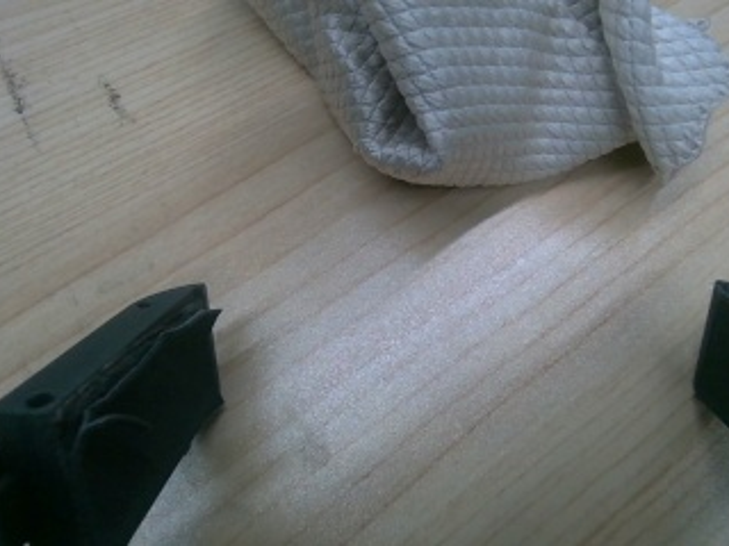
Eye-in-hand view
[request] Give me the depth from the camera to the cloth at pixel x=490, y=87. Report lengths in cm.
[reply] approx. 8.9 cm
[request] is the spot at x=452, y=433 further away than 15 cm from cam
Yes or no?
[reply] no
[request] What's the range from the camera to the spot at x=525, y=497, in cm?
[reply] approx. 8.8 cm
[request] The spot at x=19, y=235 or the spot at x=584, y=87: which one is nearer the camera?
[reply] the spot at x=584, y=87
